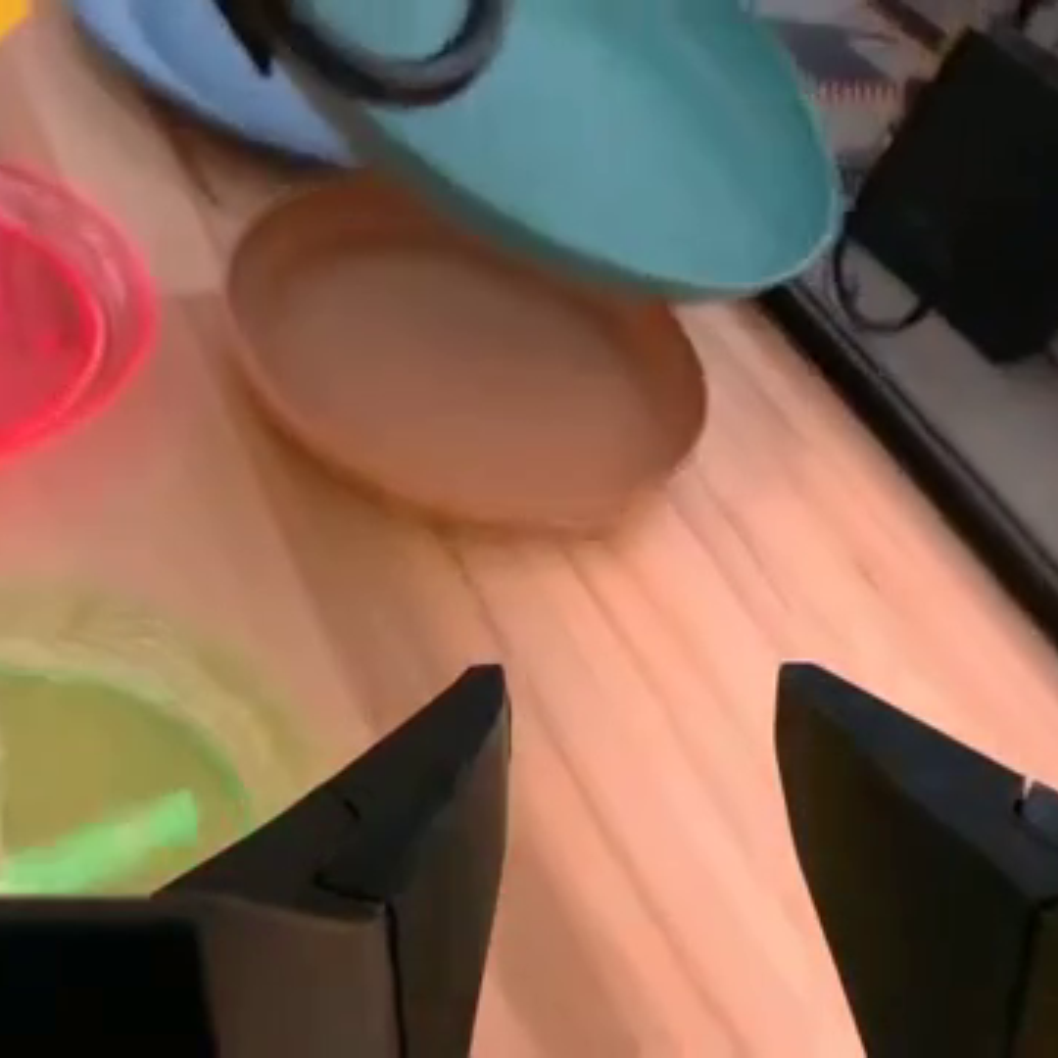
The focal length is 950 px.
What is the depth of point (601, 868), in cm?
25.9
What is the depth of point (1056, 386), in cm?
234.3
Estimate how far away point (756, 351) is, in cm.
45.1
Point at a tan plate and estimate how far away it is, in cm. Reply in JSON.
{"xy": [471, 371], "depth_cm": 36.9}
